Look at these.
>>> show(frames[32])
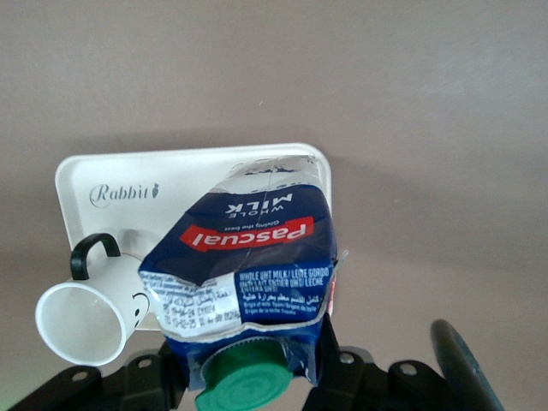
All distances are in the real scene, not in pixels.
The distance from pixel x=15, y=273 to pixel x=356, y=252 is 432 millimetres.
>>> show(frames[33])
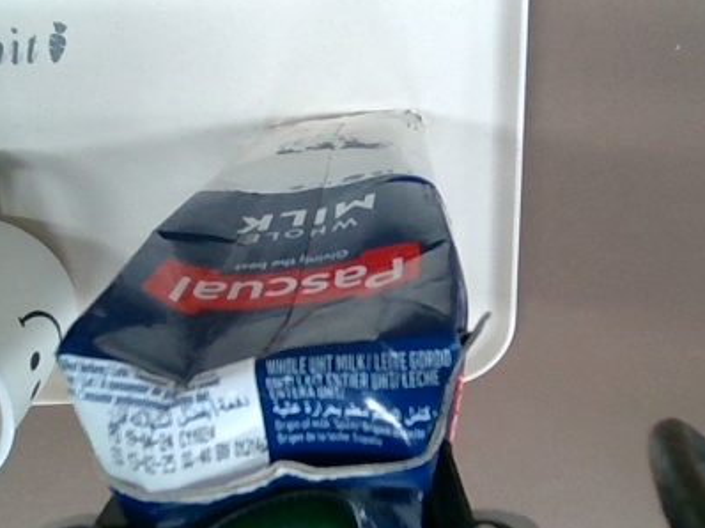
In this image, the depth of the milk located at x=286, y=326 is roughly 116 millimetres.
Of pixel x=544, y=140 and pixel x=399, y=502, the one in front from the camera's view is pixel x=399, y=502.
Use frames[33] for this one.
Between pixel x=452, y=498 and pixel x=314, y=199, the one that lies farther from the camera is pixel x=314, y=199.
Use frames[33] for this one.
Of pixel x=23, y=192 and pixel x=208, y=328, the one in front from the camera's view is pixel x=208, y=328.
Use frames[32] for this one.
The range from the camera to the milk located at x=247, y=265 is 110 millimetres.
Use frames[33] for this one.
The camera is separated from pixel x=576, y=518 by 402 millimetres.
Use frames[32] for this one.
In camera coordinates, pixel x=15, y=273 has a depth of 425 millimetres.
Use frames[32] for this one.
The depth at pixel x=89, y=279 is 325 millimetres.
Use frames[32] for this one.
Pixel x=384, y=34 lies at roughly 310 millimetres from the camera.
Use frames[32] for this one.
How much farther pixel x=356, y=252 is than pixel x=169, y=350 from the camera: 248 millimetres.
